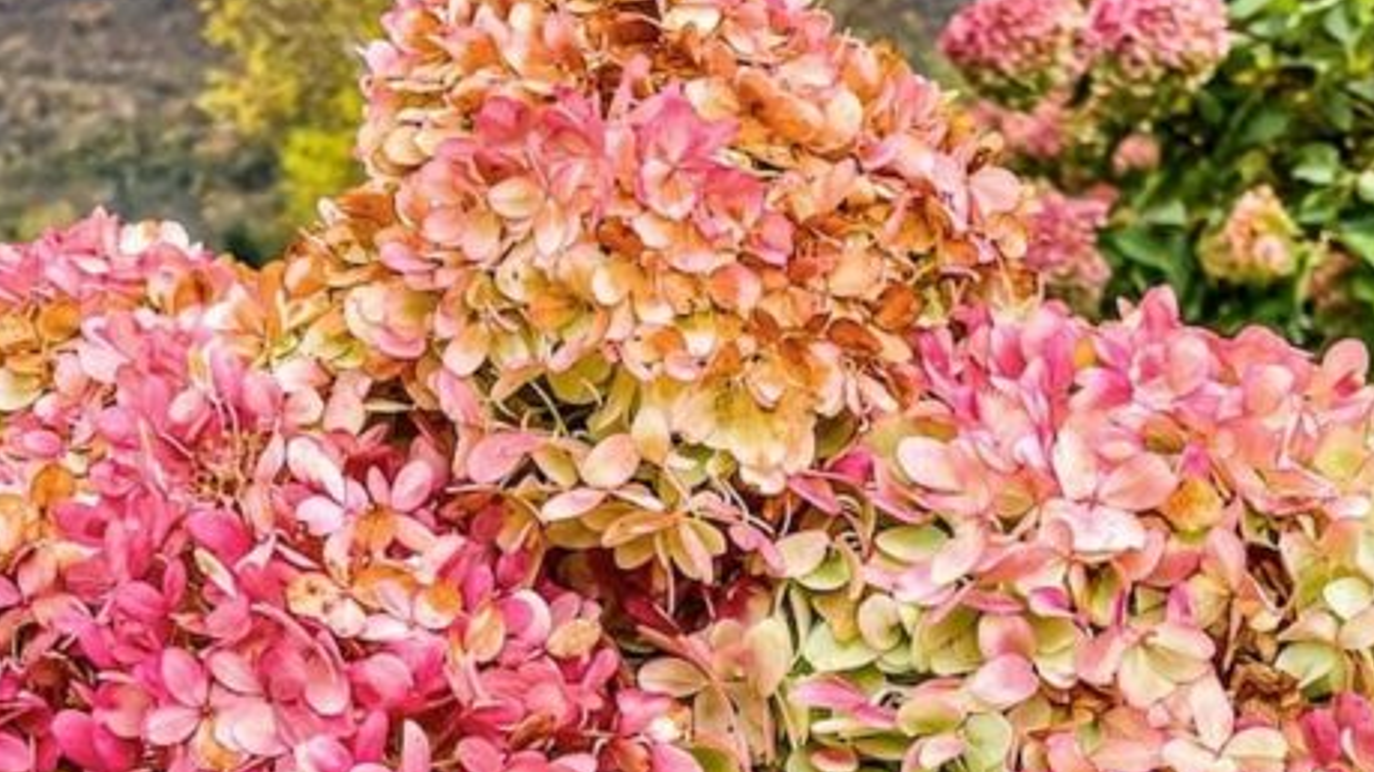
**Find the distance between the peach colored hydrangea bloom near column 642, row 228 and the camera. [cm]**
About 66.2 cm

